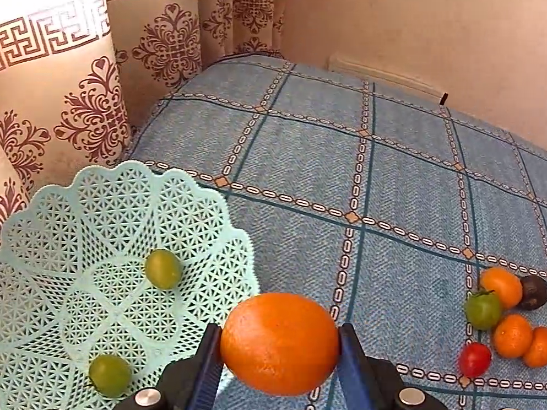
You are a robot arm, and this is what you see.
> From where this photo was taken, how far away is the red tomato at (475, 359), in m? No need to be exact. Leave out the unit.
0.23
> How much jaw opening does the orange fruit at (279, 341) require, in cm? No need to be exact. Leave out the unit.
4
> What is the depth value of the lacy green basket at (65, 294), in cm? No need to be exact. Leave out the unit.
24
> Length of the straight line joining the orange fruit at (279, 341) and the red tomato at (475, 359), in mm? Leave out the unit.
207
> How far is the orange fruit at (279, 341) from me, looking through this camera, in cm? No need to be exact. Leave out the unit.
11
